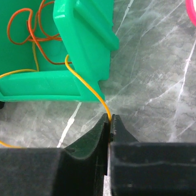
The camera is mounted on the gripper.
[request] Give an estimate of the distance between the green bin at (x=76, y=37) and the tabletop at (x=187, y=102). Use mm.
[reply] 94 mm
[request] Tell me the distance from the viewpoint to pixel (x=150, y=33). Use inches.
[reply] 6.1 in
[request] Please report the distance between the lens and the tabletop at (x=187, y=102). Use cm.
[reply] 13.1 cm
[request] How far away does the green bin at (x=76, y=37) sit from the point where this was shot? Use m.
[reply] 0.109 m
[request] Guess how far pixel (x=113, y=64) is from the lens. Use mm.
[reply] 168 mm
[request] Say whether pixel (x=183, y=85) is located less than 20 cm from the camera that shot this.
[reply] Yes
